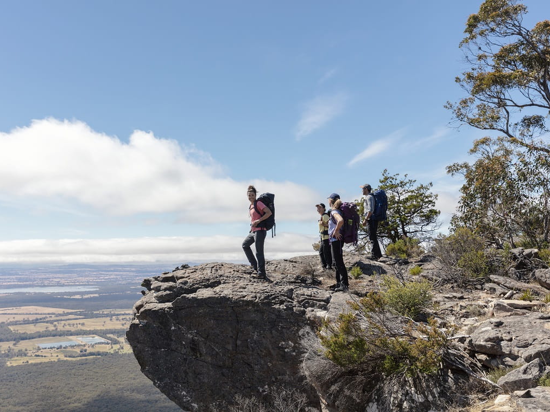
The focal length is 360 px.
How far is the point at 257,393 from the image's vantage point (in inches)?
338

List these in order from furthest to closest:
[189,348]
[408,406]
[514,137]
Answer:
[514,137] → [189,348] → [408,406]

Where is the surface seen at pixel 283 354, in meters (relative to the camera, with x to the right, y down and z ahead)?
(0.20, 3.46, 8.29)

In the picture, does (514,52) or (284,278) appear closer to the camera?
(284,278)

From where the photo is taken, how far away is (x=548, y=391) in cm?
455

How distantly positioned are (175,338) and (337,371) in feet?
14.1

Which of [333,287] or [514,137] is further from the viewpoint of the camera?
[514,137]

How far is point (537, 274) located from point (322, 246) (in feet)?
18.4

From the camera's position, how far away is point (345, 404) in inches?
260

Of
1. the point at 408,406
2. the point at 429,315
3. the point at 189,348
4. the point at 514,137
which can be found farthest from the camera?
the point at 514,137

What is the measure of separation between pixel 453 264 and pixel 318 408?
5713 millimetres

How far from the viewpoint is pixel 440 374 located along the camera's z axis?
571cm

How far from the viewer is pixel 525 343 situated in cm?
556

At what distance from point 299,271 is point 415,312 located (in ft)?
15.9

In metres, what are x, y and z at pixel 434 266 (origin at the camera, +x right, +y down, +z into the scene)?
(5.17, 1.99, 11.76)

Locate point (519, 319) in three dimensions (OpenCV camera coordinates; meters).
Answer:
(4.25, 1.97, 6.33)

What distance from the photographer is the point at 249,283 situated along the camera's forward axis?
9.15 m

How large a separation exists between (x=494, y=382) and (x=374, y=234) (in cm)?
786

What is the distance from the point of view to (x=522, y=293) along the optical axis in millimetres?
8444

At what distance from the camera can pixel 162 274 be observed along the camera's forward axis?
10.8 meters

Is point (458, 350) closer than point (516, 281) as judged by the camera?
Yes

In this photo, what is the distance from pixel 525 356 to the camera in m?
5.31

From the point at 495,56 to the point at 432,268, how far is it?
14.7 meters
